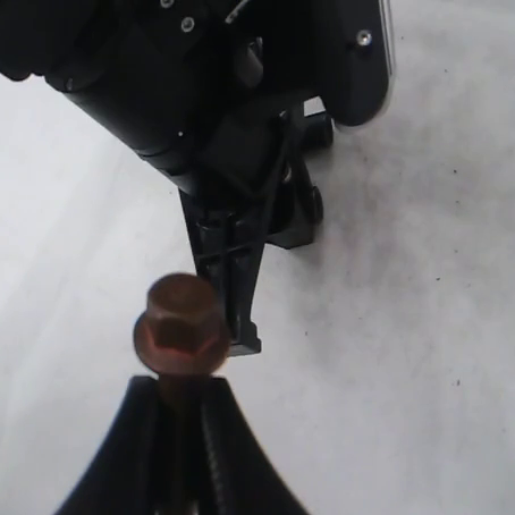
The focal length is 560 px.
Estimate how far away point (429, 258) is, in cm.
28.9
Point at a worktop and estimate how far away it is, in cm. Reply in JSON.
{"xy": [431, 342], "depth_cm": 28.2}
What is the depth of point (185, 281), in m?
0.098
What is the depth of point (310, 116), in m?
0.345
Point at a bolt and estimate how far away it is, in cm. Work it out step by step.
Pixel: (182, 324)
Endpoints: (180, 377), (184, 274)
Apparent size = √((184 − 180)² + (377 − 274)²) = 103 px
Real size ≈ 1.8 cm
Depth = focal length × real size ÷ apparent size = 560 × 1.8 ÷ 103 = 9.8 cm
